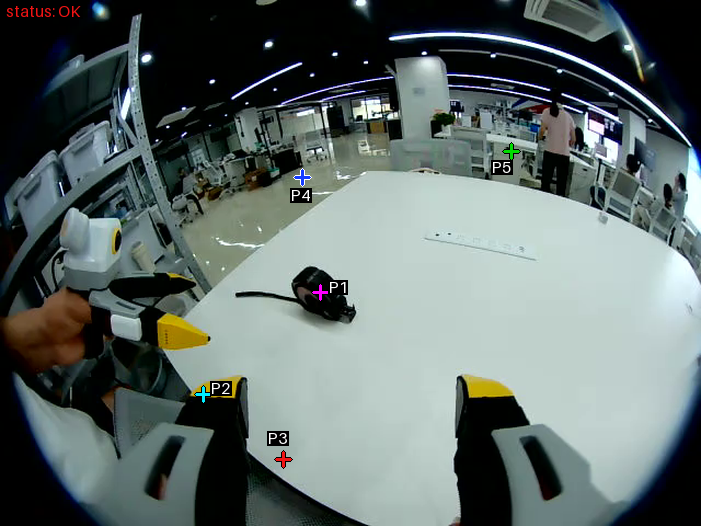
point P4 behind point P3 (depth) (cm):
405
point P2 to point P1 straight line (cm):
27
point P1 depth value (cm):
37
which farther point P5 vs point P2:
point P5
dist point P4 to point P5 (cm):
370
